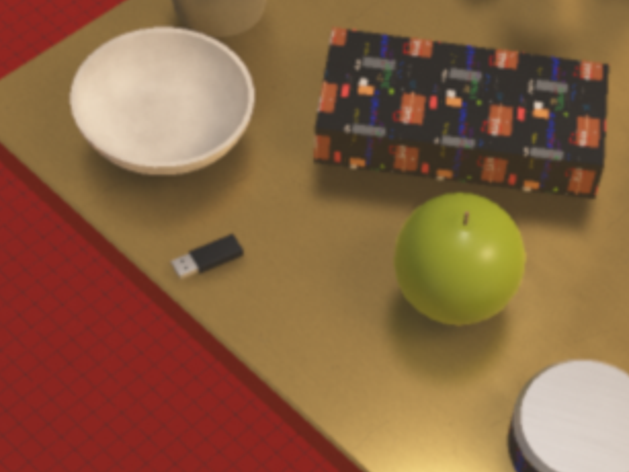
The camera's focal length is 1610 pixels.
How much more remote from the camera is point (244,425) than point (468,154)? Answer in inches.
27.1 inches behind.

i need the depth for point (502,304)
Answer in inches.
Its depth is about 36.7 inches.

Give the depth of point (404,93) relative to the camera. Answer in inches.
Somewhere near 40.1 inches.

